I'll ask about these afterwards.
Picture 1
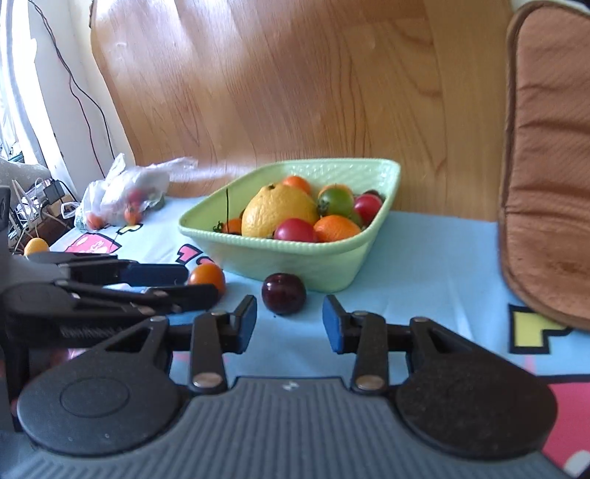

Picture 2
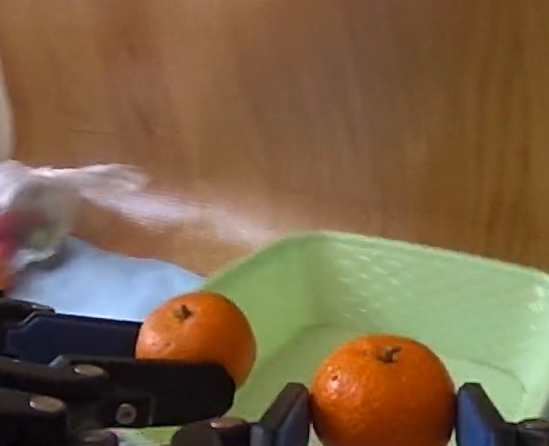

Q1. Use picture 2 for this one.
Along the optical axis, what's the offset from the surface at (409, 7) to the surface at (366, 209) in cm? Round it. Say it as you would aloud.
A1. nine centimetres

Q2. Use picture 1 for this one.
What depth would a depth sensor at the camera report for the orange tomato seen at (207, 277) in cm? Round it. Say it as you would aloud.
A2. nineteen centimetres

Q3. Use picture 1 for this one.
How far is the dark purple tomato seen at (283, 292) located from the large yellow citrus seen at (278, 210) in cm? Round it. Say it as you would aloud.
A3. six centimetres

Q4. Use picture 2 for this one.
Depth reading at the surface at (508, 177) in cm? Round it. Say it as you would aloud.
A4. twenty-eight centimetres

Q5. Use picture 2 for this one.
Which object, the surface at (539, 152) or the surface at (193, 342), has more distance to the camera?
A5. the surface at (539, 152)

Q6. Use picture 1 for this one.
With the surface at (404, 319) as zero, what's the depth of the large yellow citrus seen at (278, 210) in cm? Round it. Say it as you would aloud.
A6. five centimetres

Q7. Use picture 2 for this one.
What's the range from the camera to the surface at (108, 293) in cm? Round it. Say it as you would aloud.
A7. thirty-nine centimetres

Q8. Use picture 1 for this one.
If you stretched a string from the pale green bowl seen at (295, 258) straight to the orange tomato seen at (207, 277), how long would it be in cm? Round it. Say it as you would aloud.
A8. seven centimetres

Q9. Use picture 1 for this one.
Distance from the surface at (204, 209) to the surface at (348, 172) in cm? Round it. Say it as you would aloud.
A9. fifteen centimetres

